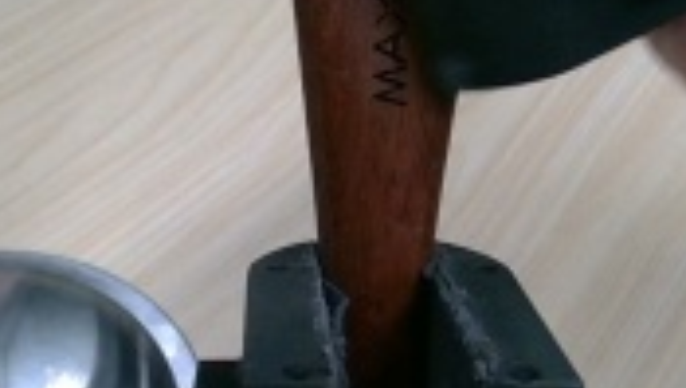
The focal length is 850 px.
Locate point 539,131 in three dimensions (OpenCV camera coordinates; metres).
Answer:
(0.084, -0.026, 0.375)

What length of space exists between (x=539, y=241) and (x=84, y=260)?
0.552 feet

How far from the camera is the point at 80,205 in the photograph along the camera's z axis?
1.046 feet

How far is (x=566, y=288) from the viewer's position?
1.013ft

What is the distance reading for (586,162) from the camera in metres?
0.361

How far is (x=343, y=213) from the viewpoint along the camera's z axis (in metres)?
0.090

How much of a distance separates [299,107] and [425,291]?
0.288 meters

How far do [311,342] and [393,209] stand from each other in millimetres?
19

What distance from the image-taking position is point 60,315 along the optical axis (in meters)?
0.273

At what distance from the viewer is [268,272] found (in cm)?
9.1

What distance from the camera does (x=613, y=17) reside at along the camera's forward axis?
8.6 centimetres

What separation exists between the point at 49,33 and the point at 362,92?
0.350m

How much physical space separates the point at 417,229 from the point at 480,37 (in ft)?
0.068

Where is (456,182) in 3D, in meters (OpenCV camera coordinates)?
(0.045, -0.004, 0.347)

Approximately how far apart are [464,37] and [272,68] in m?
0.316

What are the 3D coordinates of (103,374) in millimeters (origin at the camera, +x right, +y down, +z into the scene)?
(-75, 56, 258)

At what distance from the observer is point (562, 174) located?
355 mm

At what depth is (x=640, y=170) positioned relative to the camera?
1.186ft
